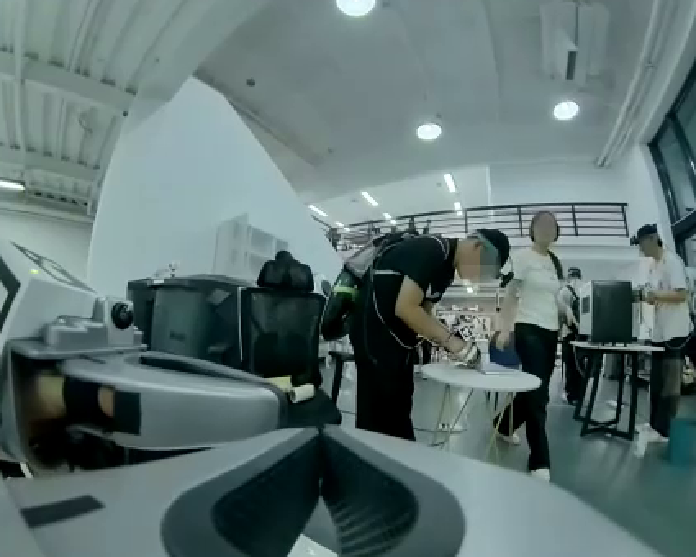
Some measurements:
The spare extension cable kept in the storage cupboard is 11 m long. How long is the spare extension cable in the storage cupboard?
The spare extension cable is 11 m long.
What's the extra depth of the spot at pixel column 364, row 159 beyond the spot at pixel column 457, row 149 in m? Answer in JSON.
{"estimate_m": 0.95}
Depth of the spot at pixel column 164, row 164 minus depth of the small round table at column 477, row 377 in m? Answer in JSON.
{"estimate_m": 1.16}
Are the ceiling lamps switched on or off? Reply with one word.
On
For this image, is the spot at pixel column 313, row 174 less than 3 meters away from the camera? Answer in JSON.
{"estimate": false}
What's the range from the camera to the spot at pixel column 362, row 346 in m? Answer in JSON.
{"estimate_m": 1.11}
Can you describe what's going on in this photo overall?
Several people are in a large indoor space with a high ceiling and a railed upper level. One person leans over a table while another stands close by, and others are further back. Parts of a grey device fill the foreground.
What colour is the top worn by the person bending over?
The person bending over is wearing a black top.
